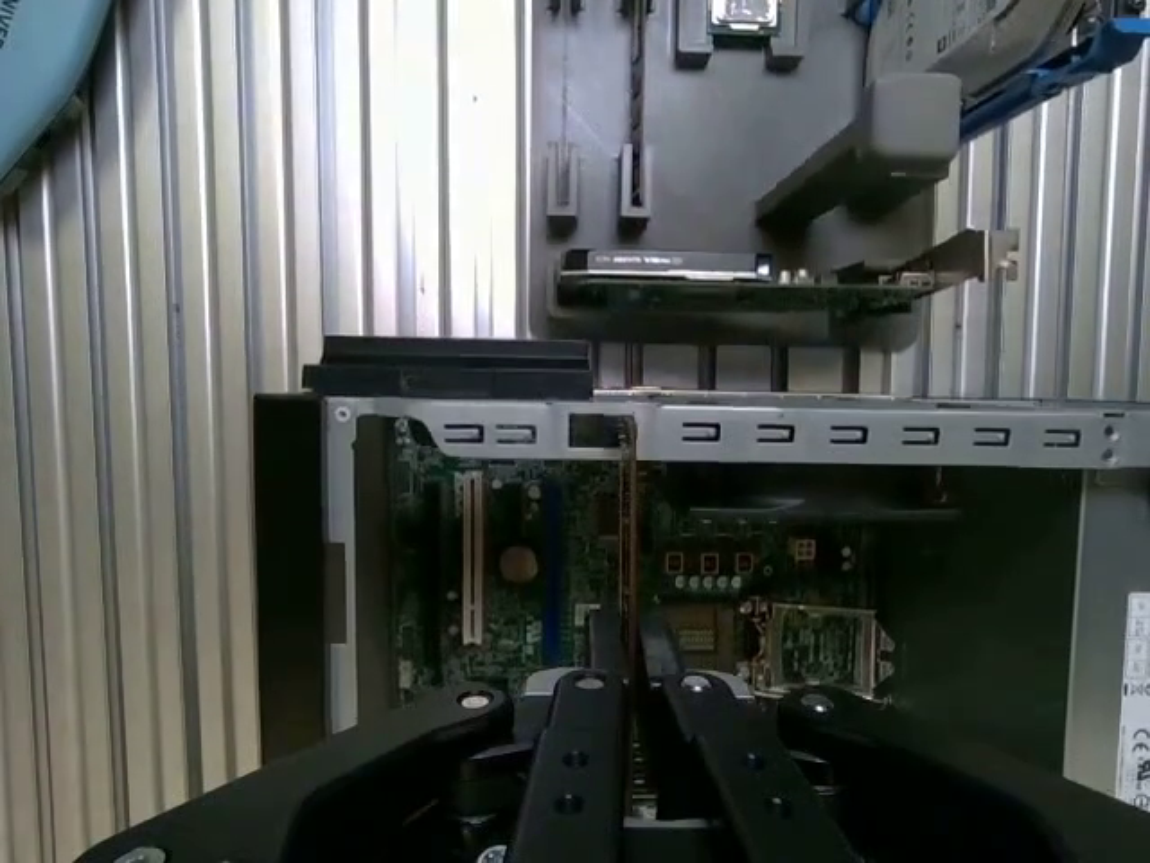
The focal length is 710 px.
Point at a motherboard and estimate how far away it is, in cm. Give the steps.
Location: (509, 549)
Endpoints: (394, 561), (870, 554)
Size in pixels = √((870 - 394)² + (561 - 554)²) = 476 px
Physical size ≈ 25.1 cm
Depth = focal length · physical size / size in pixels = 710 · 25.1 / 476 = 37.4 cm
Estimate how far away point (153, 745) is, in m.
0.38
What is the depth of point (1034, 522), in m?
0.25
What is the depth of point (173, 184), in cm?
36.1
